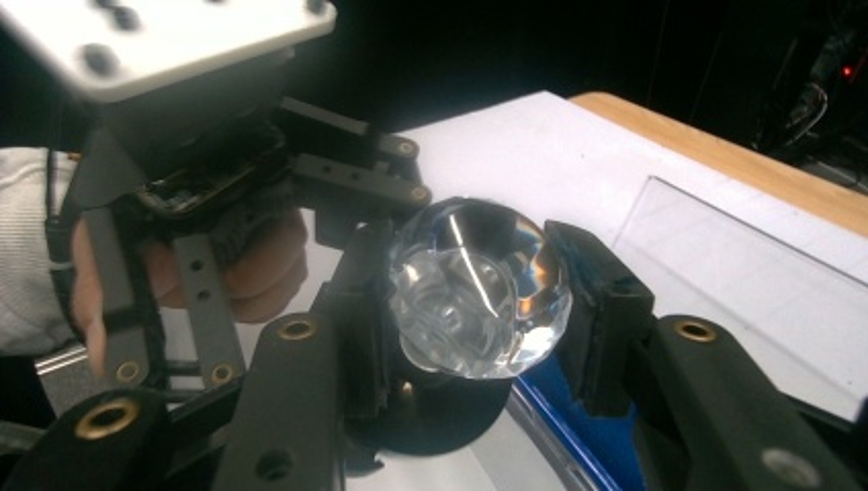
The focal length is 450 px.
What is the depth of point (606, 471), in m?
0.204
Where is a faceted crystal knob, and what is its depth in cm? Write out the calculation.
Pixel: (480, 301)
Endpoints: (480, 201), (480, 377)
Span in pixels = 377 - 201 = 176 px
True span ≈ 3.6 cm
Distance = focal length * true span / span in pixels = 450 * 3.6 / 176 = 9.2 cm
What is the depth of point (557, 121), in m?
0.529
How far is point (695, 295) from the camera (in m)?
0.303
